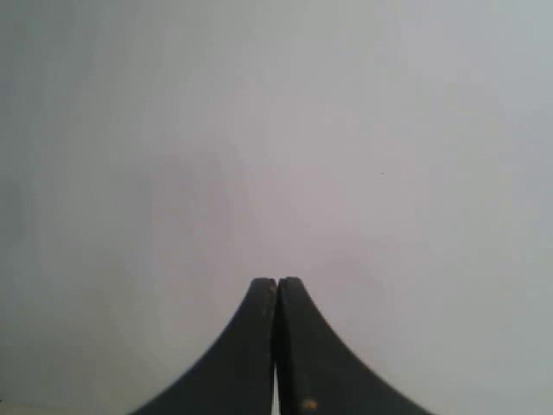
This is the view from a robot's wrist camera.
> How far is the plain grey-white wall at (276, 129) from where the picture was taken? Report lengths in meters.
That's 0.413 meters.
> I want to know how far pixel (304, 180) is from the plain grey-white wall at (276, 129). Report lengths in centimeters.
I get 5.7 centimeters.
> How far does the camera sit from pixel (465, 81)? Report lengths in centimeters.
Roughly 39.4 centimeters from the viewpoint.
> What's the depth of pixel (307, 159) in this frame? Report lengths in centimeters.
Estimated at 41.1 centimeters.
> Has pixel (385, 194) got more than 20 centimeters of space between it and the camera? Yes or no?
yes
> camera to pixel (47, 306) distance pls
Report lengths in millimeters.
The camera is 437 millimeters from pixel (47, 306).
